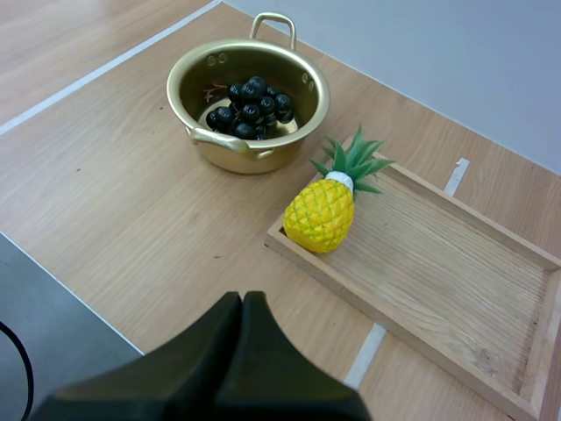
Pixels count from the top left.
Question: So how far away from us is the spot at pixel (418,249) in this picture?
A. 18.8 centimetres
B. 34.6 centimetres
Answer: B

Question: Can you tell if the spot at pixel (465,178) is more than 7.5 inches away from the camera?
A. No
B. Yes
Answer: B

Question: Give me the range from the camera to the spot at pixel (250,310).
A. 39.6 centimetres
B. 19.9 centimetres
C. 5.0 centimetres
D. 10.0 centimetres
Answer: D

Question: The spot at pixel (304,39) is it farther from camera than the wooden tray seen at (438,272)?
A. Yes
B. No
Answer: A

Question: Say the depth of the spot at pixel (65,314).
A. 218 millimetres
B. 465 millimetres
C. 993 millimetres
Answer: C

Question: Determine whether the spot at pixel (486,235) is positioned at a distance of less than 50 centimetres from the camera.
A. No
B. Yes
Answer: B

